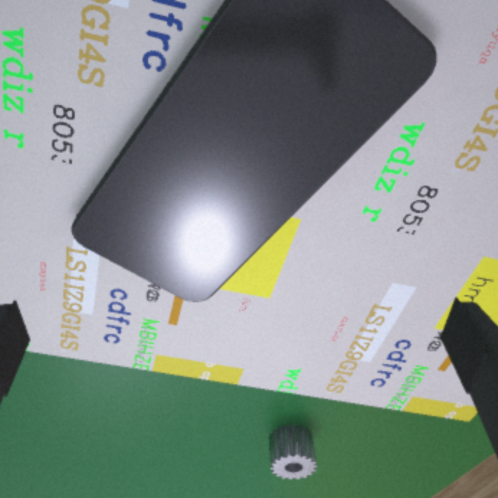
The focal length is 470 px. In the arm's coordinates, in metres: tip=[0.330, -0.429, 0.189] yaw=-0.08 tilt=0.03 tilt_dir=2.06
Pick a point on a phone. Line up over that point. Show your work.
Phone: pixel (255, 118)
Spot straight below the gripper: (234, 152)
Error right in the image ~ 0.008 m
Error up in the image ~ 0.015 m
Image right, in the arm's axes = (cos(yaw), sin(yaw)) = (cos(-0.08), sin(-0.08)) = (0.997, -0.080)
Image up, in the arm's axes = (-sin(yaw), cos(yaw)) = (0.080, 0.997)
Move = error right * image right + error up * image up = 0.008 * (0.997, -0.080) + 0.015 * (0.080, 0.997) = (0.009, 0.014) m
Goal = tip + move = (0.330, -0.429) + (0.009, 0.014) = (0.339, -0.415) m
Length of the move = sqrt(0.009**2 + 0.014**2) = 0.017 m
Lined up already (within 0.02 m)? 0.017 < 0.02, so yes
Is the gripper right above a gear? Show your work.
Gear: pixel (292, 452)
Spot straight below the gripper: (234, 152)
Error right in the image ~ 0.037 m
Error up in the image ~ -0.205 m
Image right, in the arm's axes = (cos(yaw), sin(yaw)) = (cos(-0.08), sin(-0.08)) = (0.997, -0.080)
Image up, in the arm's axes = (-sin(yaw), cos(yaw)) = (0.080, 0.997)
Move = error right * image right + error up * image up = 0.037 * (0.997, -0.080) + (-0.205) * (0.080, 0.997) = (0.020, -0.207) m
Goal = tip + move = (0.330, -0.429) + (0.020, -0.207) = (0.350, -0.636) m
Length of the move = sqrt(0.020**2 + (-0.207)**2) = 0.208 m
Lined up (within 0.02 m)? 0.208 >= 0.02, so no
